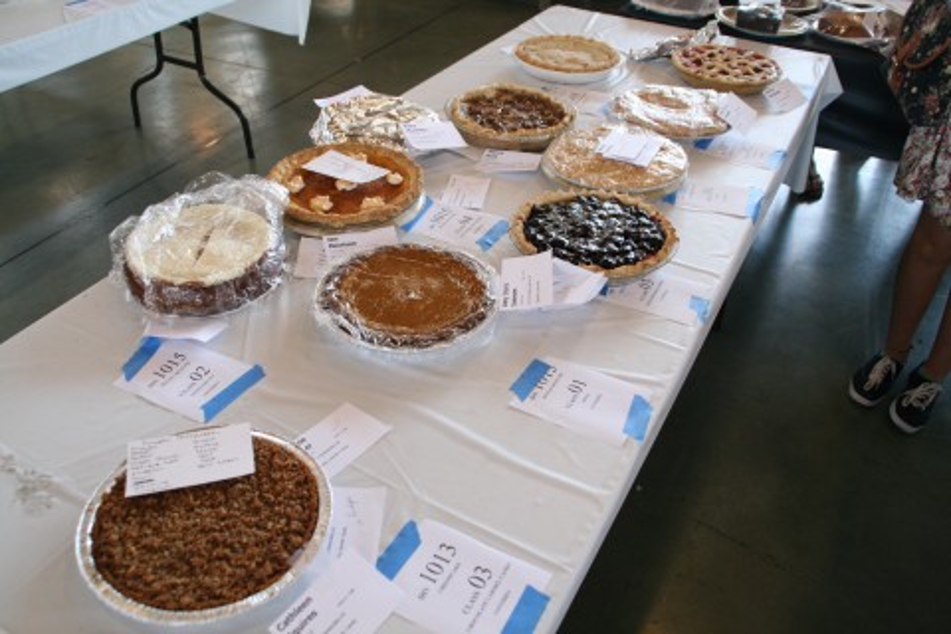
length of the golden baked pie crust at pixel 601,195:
23 cm.
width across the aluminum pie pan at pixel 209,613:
23 cm.
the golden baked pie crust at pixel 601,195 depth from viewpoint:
145 cm.
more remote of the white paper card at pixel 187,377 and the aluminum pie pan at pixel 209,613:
The white paper card.
